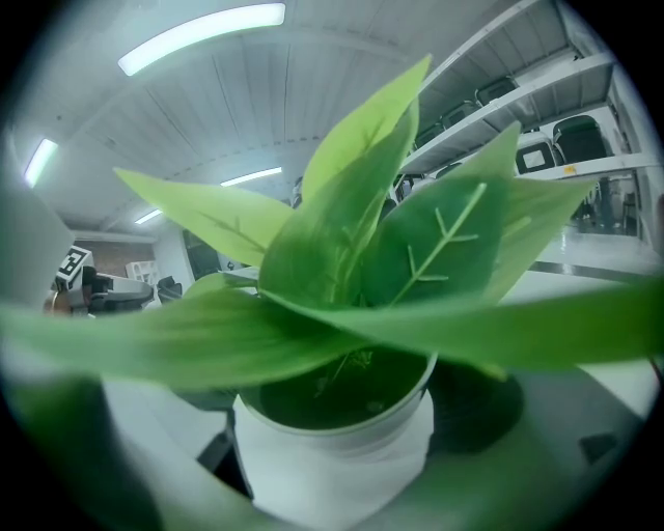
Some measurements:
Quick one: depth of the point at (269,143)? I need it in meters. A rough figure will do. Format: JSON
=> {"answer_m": 2.20}
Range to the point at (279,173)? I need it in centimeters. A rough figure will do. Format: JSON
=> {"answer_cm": 335}
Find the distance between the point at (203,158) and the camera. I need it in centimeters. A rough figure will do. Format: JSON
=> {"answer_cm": 185}
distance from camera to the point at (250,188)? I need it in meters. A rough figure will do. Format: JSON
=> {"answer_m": 3.58}
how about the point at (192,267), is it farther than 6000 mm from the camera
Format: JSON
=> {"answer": false}
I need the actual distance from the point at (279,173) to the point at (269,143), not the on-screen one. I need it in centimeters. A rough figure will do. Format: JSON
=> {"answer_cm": 117}
